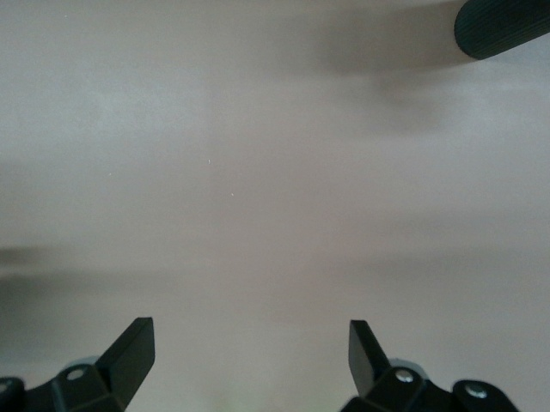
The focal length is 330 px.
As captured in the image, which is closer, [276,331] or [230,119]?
[230,119]

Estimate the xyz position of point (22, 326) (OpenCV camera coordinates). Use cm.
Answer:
(-47.8, 22.4, 61.9)

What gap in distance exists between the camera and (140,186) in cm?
56.9

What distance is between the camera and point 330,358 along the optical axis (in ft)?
2.044

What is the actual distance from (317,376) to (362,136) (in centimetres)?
45.1

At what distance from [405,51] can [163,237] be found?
1.666 ft

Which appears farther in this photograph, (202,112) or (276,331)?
(276,331)

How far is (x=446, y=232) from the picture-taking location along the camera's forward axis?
1.895ft

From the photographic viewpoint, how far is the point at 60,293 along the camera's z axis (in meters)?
0.606

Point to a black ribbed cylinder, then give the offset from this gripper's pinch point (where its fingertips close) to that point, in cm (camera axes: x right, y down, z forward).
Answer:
(502, 28), offset (29.3, -28.4, 24.9)

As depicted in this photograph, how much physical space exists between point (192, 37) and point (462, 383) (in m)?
0.568

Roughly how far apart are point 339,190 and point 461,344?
37.5 cm

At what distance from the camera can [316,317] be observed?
60.9cm

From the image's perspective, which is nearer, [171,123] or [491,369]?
[171,123]

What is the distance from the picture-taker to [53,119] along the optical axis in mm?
550

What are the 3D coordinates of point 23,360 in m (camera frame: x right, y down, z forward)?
(-0.486, 0.295, 0.632)

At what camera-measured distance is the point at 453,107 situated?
540 millimetres

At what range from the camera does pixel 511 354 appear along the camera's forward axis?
0.617 metres
